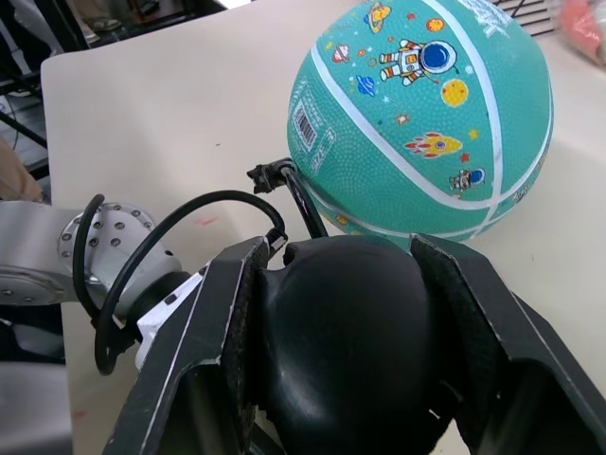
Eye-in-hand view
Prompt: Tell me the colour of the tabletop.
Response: The tabletop is off-white.

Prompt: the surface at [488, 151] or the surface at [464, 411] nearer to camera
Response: surface at [464, 411]

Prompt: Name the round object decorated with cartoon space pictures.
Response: A ball

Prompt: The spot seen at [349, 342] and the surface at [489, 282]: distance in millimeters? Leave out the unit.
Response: 28

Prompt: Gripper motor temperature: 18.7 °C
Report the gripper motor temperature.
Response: 18.7 °C

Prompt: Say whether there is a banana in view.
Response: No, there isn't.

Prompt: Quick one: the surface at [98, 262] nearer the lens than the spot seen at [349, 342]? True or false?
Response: False

